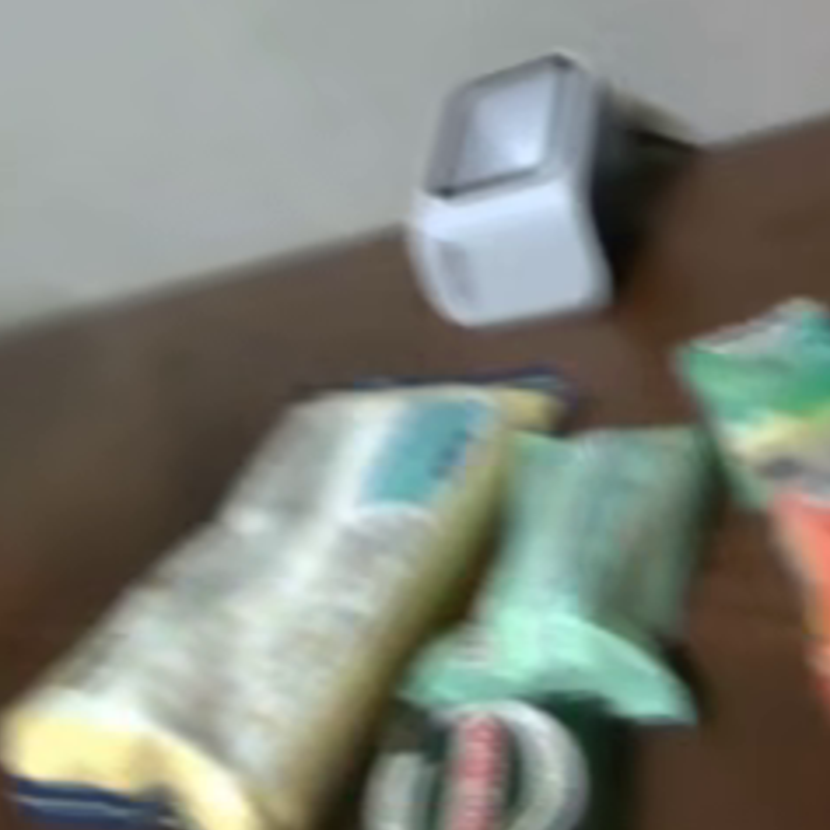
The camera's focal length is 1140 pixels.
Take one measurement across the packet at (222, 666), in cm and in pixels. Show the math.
Physical size ≈ 19.2 cm
Opposite edges: (130, 825), (384, 389)
Apparent size = sqrt((384 - 130)^2 + (825 - 389)^2) = 505 px
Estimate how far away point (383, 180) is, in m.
0.716
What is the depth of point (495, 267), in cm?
53.5
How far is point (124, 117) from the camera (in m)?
0.771
